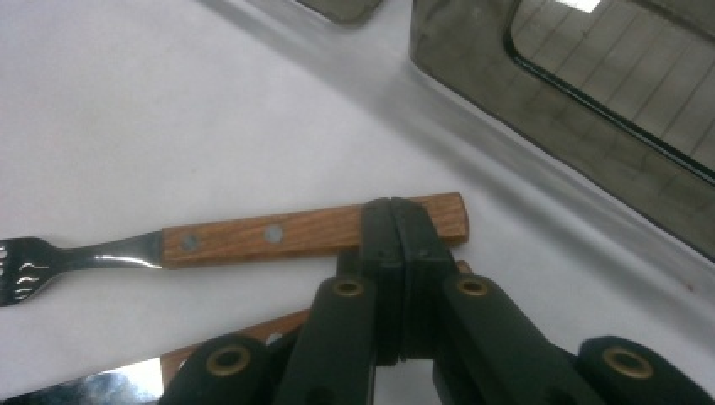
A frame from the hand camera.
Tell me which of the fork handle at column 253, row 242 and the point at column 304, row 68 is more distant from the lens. point at column 304, row 68
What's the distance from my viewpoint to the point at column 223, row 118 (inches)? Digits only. 5.7
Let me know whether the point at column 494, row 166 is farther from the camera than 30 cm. no
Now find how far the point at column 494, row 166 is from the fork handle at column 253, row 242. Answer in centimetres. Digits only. 8.6
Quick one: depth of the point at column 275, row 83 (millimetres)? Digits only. 147
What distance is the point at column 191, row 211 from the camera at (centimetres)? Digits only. 13.4
